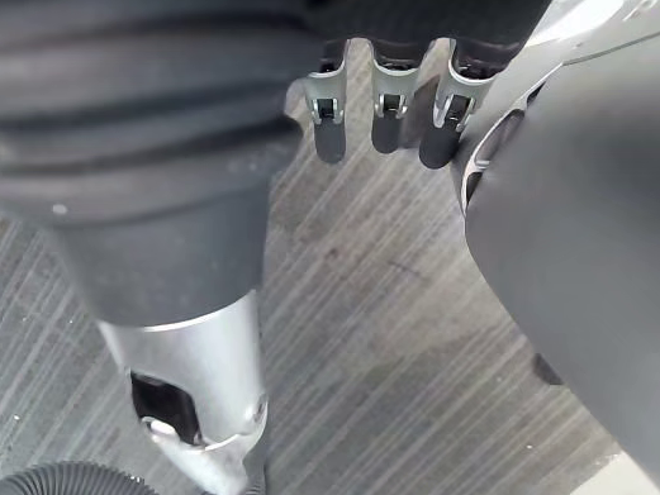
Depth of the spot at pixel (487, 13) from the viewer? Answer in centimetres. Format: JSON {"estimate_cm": 7.6}
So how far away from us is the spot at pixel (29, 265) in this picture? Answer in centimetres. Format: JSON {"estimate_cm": 72.0}
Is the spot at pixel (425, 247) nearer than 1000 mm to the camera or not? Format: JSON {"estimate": true}
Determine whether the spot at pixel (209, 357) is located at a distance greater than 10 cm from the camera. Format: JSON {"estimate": false}
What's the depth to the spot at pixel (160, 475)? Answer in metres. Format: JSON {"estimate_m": 0.754}
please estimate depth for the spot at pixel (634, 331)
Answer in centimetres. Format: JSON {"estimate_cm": 6.8}
